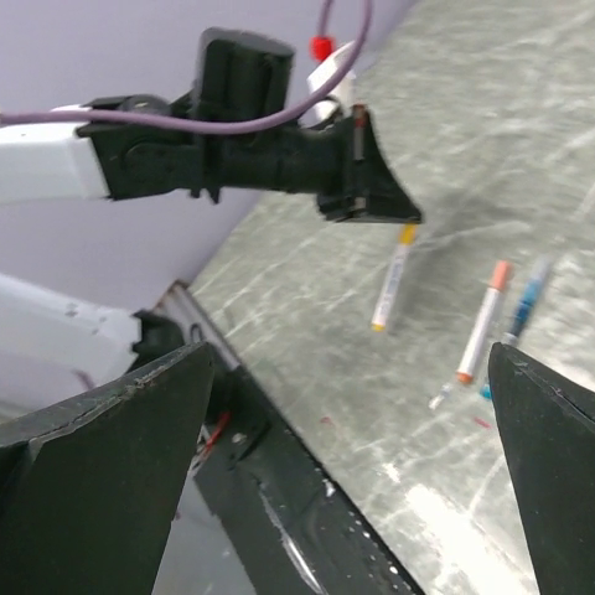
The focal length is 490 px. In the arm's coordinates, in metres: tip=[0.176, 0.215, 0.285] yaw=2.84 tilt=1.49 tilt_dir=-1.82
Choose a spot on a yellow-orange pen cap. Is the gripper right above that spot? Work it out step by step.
Yellow-orange pen cap: pixel (500, 278)
Spot straight below the gripper: (586, 508)
Offset right in the image ~ -0.028 m
Offset up in the image ~ 0.207 m
Image right, in the arm's axes = (cos(yaw), sin(yaw)) = (cos(2.84), sin(2.84)) = (-0.955, 0.297)
Image up, in the arm's axes = (-sin(yaw), cos(yaw)) = (-0.297, -0.955)
Move = offset right * image right + offset up * image up = -0.028 * (-0.955, 0.297) + 0.207 * (-0.297, -0.955) = (-0.035, -0.206) m
Goal = tip + move = (0.176, 0.215) + (-0.035, -0.206) = (0.141, 0.009) m
Length of the move = sqrt((-0.035)**2 + (-0.206)**2) = 0.209 m
Lined up (within 0.02 m)? 0.209 >= 0.02, so no
